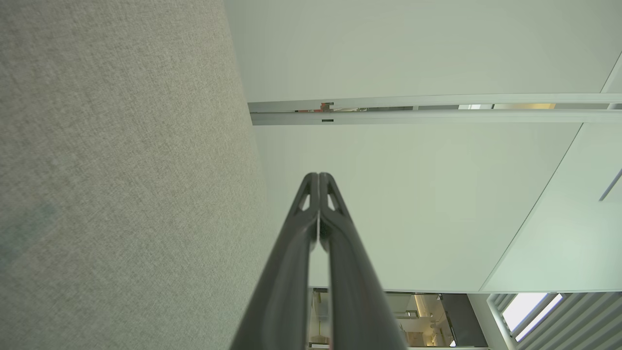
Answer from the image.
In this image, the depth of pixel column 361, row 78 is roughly 59.9 cm.
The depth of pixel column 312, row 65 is 58.8 cm.
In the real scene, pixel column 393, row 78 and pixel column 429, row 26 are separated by 13.3 cm, point to point.
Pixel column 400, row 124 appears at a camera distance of 64.9 cm.
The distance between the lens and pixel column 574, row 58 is 53.2 cm.
